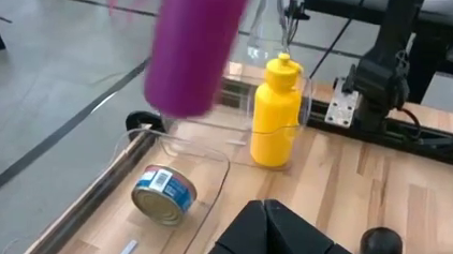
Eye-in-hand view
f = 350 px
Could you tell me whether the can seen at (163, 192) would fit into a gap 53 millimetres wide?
No
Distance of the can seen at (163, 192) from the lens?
Roughly 45 centimetres.
